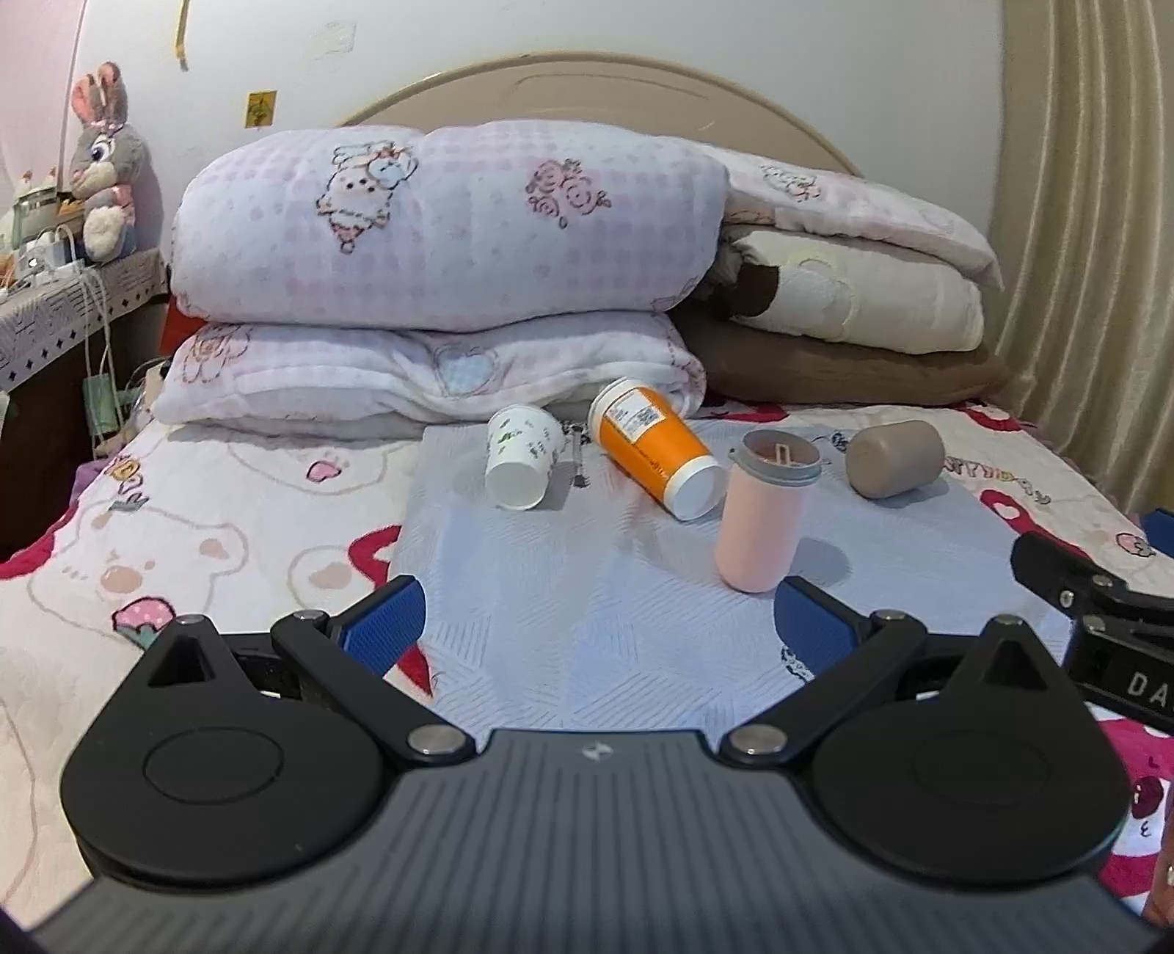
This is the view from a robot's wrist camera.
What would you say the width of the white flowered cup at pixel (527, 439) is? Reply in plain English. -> 2.3 inches wide.
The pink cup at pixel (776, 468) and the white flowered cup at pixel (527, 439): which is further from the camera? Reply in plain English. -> The white flowered cup, by depth.
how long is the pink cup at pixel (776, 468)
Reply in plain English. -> It's 4.7 inches long.
